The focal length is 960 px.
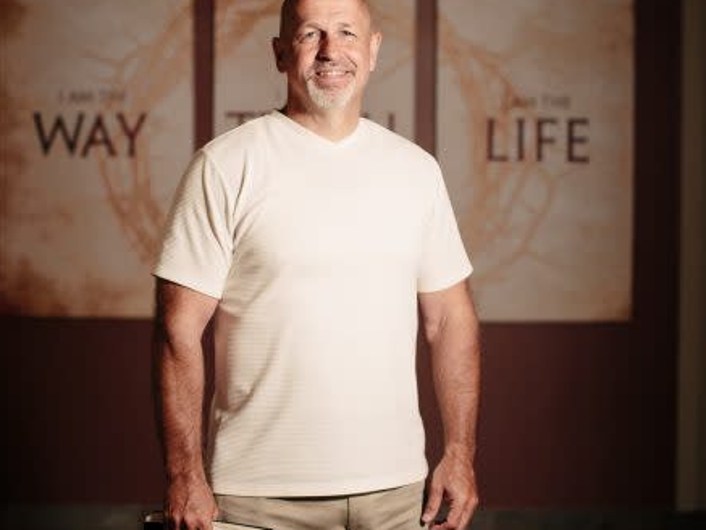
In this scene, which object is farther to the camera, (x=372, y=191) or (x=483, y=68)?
(x=483, y=68)

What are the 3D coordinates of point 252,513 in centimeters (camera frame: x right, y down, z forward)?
(-17, 43, 166)

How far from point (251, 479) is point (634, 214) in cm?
242

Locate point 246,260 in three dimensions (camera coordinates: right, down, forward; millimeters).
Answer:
(-187, -7, 1682)

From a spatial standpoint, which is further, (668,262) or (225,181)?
(668,262)

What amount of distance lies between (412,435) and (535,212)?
6.63 feet

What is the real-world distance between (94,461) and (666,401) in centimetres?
219

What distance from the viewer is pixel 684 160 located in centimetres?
366

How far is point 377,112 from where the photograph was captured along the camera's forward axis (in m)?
3.58

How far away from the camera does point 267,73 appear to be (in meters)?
3.56

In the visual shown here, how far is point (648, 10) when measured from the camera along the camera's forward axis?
11.9ft

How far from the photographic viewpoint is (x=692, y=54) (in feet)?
11.9

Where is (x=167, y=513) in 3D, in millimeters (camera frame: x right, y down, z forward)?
(-319, 425, 1647)

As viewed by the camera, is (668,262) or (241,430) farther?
(668,262)

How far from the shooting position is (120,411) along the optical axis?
365cm

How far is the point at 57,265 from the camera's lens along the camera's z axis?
3.59m

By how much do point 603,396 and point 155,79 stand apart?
207 centimetres

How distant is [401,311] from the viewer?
5.70 ft

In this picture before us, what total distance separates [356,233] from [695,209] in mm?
2383

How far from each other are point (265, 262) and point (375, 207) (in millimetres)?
219

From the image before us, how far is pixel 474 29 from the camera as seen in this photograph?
11.8ft
